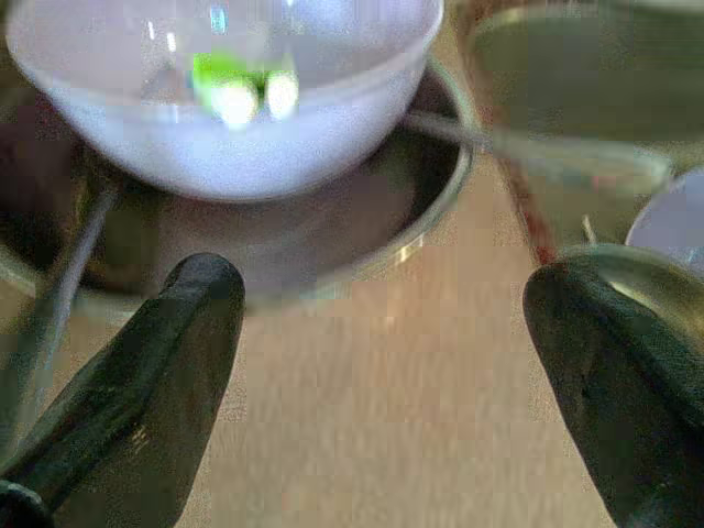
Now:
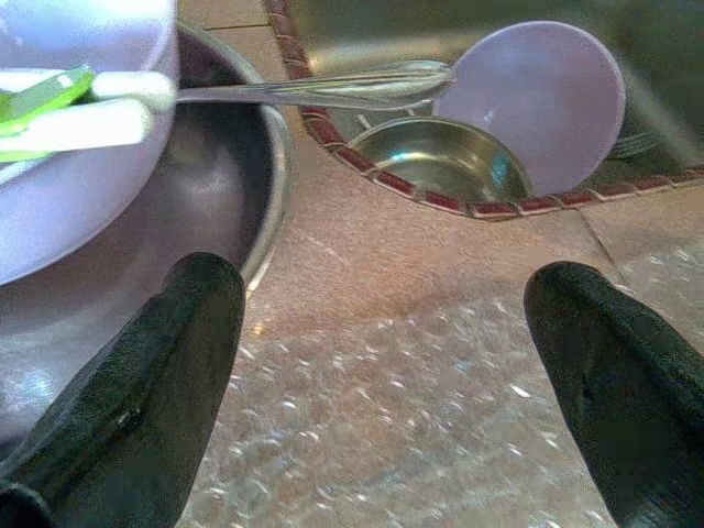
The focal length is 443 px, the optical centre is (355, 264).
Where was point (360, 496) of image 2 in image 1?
out of view
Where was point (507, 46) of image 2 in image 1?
out of view
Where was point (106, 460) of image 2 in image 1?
on the gripper
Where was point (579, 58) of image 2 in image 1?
out of view
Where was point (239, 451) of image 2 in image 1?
out of view
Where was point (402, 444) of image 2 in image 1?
out of view
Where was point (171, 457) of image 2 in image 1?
on the gripper
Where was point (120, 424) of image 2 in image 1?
on the gripper
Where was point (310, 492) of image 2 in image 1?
out of view
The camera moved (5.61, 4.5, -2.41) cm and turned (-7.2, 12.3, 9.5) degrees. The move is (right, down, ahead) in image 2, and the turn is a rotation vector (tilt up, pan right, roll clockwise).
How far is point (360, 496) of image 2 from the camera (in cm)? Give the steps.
In image 1: out of view, so can't triangulate
Estimated depth ≈ 12.6 cm
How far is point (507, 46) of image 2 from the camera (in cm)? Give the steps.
In image 1: out of view, so can't triangulate
Estimated depth ≈ 37.1 cm
